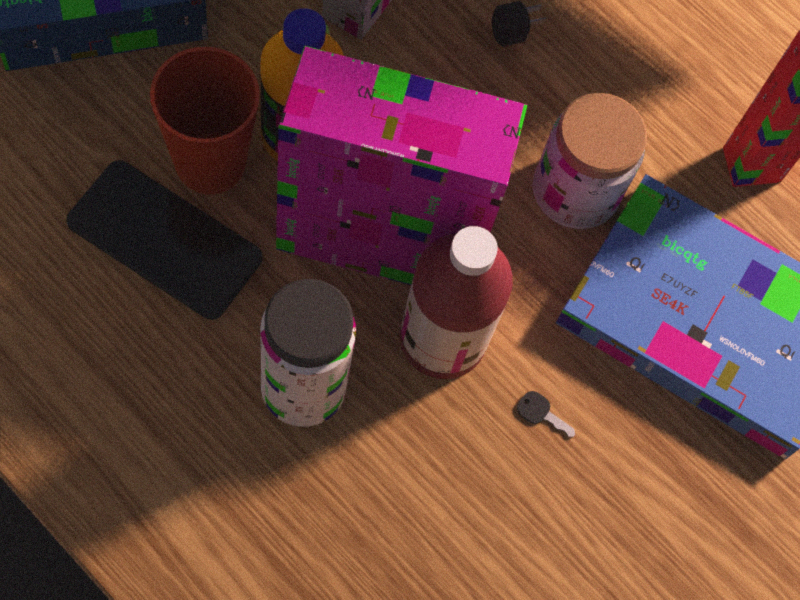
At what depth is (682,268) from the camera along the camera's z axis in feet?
3.623

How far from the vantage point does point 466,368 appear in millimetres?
1074

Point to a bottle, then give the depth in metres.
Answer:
[455,303], 0.963 metres

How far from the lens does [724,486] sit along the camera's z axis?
1076 millimetres

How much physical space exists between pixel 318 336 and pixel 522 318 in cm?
23.3

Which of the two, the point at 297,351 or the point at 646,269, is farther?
the point at 646,269

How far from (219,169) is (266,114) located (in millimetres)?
56

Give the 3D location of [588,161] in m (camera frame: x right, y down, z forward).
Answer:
(0.139, -0.102, 1.049)

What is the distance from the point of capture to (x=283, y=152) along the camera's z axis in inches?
37.65

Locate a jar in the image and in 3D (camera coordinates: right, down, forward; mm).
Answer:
[589, 160], at (140, -103, 1049)

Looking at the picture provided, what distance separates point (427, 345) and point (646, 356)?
0.564 ft

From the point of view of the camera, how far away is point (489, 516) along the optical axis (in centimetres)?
105.2

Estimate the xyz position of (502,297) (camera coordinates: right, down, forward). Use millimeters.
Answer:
(70, -2, 976)

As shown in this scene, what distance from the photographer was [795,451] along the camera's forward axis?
3.496 ft

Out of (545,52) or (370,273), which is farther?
(545,52)

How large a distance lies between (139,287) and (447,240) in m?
0.261

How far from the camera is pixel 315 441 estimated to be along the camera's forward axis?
106.0cm

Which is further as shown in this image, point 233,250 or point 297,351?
point 233,250

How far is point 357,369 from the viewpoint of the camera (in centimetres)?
108.4
